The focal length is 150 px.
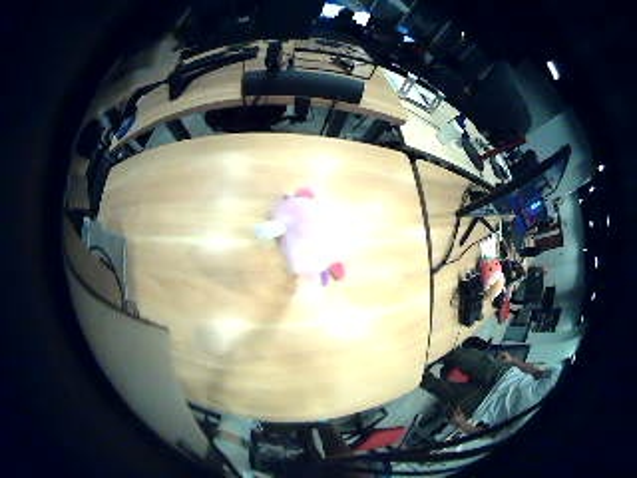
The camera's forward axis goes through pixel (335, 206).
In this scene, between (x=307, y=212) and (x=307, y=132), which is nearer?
(x=307, y=212)

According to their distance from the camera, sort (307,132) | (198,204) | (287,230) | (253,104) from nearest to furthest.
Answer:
(287,230)
(198,204)
(253,104)
(307,132)

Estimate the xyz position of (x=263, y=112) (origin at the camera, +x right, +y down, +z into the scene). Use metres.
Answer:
(-0.335, -0.523, 0.580)

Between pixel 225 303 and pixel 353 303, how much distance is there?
10.03 inches

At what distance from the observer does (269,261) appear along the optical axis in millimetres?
263

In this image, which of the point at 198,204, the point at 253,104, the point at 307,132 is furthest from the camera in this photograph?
the point at 307,132

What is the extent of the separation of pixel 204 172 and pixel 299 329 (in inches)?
15.67

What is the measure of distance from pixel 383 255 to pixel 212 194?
40.2 centimetres

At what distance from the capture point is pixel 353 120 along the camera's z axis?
1.269 m

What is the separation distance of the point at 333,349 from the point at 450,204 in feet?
2.053

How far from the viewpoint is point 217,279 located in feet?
0.749

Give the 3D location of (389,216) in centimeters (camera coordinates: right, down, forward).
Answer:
(13.9, -1.0, 35.1)

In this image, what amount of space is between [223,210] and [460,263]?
76.0 centimetres

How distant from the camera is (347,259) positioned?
0.987 ft

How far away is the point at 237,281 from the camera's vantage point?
9.39 inches

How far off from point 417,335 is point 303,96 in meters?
0.668

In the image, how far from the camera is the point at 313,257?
0.209 metres

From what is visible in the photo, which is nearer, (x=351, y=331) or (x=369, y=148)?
(x=351, y=331)

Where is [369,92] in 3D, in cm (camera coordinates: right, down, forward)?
(11.3, -39.1, 35.9)

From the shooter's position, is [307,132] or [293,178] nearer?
[293,178]

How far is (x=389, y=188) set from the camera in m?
0.371

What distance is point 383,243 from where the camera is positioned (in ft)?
1.081

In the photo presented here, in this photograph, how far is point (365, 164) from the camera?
14.54 inches
